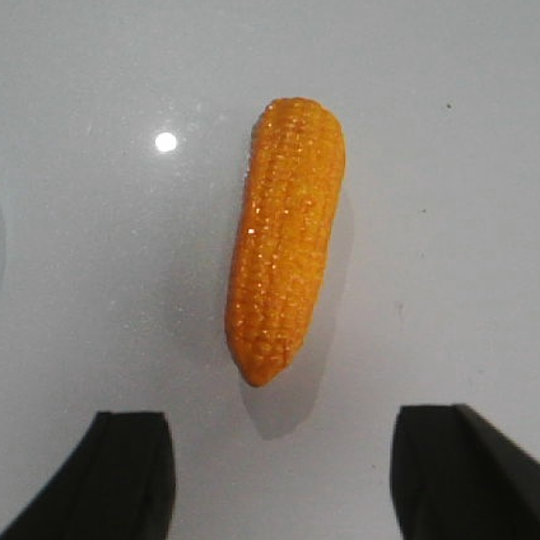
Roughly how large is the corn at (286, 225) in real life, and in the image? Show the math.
Actual span ≈ 13.3 cm
Edges: (261, 385), (306, 99)
Span in the image = sqrt((306 - 261)^2 + (385 - 99)^2) = 290 px
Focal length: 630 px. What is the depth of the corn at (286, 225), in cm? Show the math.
Distance = focal length * actual span / span in the image = 630 * 13.3 / 290 = 28.9 cm
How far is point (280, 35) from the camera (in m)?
0.354
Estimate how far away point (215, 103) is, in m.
0.338
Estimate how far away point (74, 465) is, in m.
0.092
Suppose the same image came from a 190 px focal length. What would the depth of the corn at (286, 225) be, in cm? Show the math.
Distance = focal length * actual span / span in the image = 190 * 13.3 / 290 = 8.7 cm
